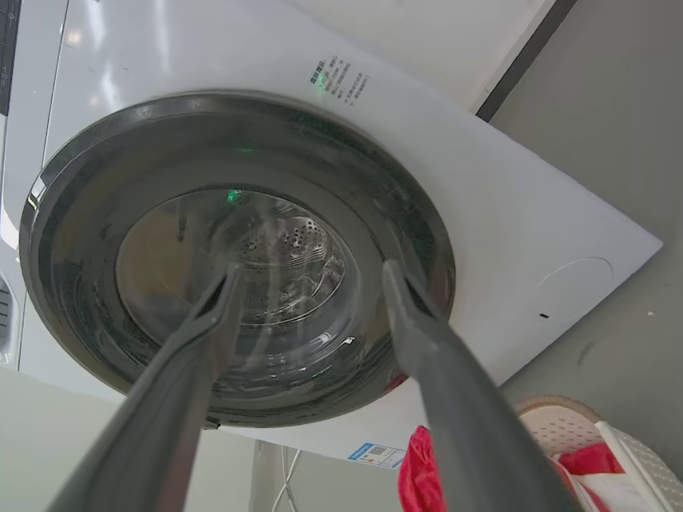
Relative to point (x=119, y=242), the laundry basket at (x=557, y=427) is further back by 6 cm.
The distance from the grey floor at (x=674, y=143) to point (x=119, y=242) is 75 cm.
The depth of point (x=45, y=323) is 39 cm.
